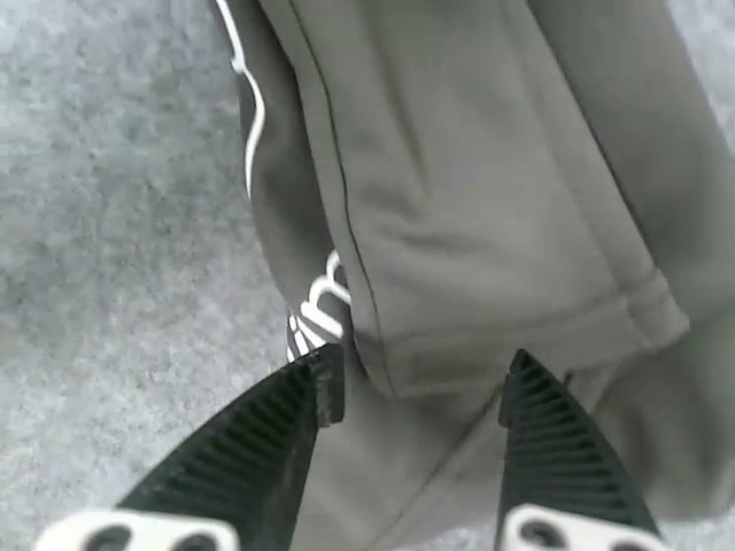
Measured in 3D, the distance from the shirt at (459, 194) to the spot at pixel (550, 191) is 2.5 centimeters.
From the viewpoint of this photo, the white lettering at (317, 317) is 14.4 centimeters away.
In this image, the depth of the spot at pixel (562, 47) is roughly 12.5 centimeters.
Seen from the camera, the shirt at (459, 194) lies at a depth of 13.8 centimeters.
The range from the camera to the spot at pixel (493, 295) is 14.7 centimeters.
